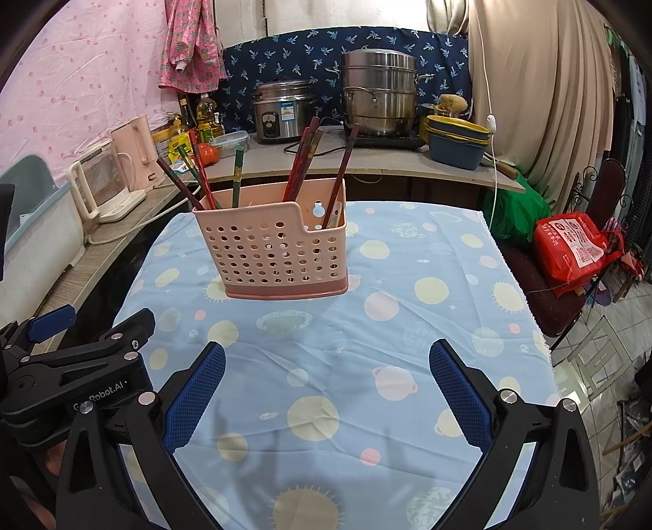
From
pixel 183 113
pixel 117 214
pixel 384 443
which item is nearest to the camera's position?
pixel 384 443

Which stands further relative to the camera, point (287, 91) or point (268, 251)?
point (287, 91)

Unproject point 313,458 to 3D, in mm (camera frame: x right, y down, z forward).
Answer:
(-14, 178, 197)

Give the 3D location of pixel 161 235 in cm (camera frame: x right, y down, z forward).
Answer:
(-40.6, -9.5, 51.4)

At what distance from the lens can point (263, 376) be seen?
0.268m

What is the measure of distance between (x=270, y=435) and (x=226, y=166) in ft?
2.659

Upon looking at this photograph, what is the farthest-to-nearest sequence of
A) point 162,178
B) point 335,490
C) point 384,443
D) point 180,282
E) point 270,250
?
point 162,178 → point 180,282 → point 270,250 → point 384,443 → point 335,490

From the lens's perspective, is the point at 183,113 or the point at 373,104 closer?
the point at 373,104

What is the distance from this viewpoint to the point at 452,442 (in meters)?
0.191

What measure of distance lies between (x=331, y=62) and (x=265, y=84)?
1.177 feet

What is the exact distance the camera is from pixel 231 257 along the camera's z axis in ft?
1.034

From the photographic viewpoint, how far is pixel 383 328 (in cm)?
30.6

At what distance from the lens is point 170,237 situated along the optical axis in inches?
20.12

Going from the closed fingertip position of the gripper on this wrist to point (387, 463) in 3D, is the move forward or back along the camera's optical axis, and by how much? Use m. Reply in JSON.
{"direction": "forward", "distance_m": 0.058}

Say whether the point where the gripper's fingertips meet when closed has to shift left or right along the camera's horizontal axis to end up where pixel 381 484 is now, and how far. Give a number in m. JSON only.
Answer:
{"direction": "right", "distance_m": 0.049}

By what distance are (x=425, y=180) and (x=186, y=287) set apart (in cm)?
76.0

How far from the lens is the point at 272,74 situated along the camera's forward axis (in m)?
0.897

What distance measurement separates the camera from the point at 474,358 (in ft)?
0.850

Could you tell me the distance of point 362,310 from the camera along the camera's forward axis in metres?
0.330

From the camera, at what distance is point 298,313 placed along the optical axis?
333 mm

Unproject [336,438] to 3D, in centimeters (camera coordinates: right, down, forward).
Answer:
(0.8, 16.2, 21.2)

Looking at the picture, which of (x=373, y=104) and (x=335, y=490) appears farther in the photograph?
(x=373, y=104)

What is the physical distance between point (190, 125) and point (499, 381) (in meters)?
1.322

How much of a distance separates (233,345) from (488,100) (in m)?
1.243

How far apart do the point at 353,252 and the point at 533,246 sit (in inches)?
32.90

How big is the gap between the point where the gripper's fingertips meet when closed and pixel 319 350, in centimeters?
16.9

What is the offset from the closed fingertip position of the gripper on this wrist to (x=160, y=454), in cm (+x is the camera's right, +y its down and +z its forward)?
(-4.2, 0.7, -9.0)
